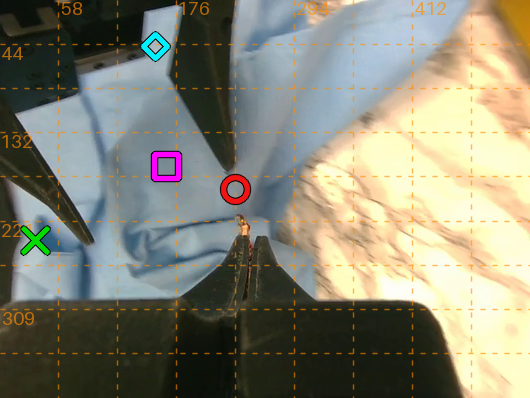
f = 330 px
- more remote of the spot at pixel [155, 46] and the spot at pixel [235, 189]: spot at pixel [155, 46]
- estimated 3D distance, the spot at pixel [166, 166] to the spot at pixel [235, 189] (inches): 2.0
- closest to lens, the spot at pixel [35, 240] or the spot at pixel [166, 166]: spot at pixel [166, 166]
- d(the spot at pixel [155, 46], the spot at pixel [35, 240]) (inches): 9.5
